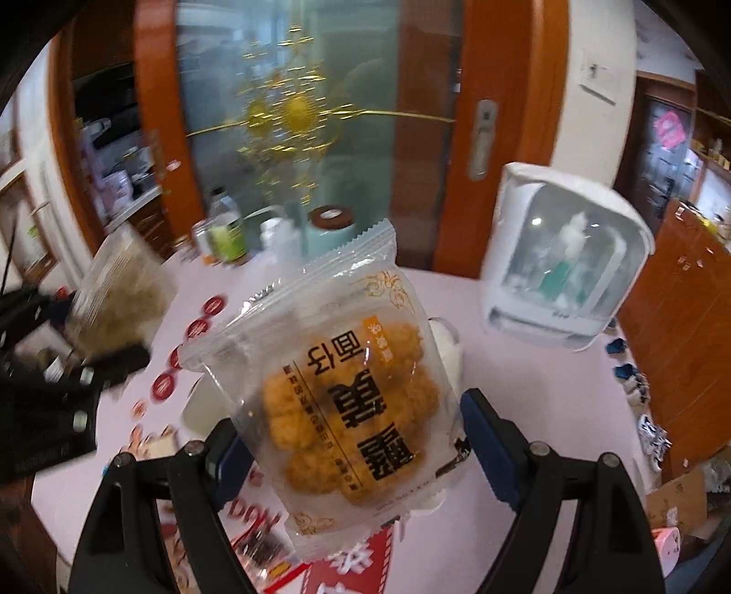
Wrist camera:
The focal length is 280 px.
Q: Camera distance of the point at x=278, y=158? Write numbers in words.
A: Twenty inches.
Q: Taking 8.5 inches as the threshold, is the point at x=399, y=455 beyond it from the camera?
A: No.
Q: distance camera the point at x=284, y=143
Write numbers in words.
A: Nineteen inches.
Q: Along the viewing direction, how far away is the point at x=277, y=429? Write numbers in words.
A: Four inches.
Q: Based on this photo, what's the distance between the point at x=546, y=124 and the point at x=277, y=429? Write numbers in words.
A: Twenty-two inches.
